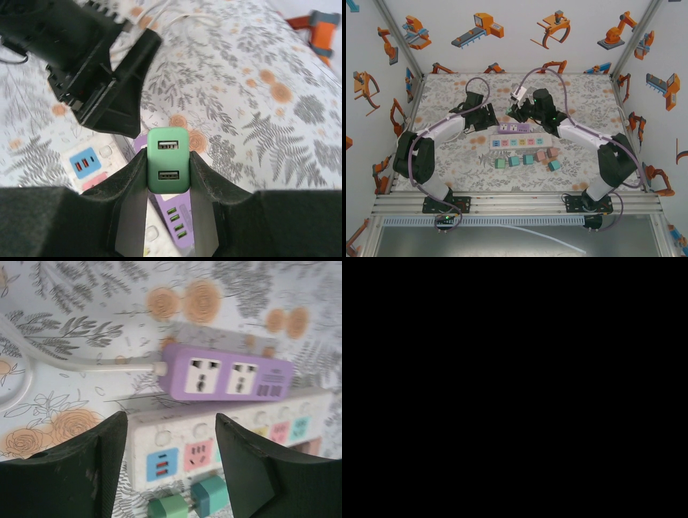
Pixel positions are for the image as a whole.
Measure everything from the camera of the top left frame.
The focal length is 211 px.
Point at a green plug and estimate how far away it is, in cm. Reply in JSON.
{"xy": [167, 174], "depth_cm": 12.4}
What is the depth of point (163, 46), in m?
0.409
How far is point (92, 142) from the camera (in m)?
0.301
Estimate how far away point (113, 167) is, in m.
0.291
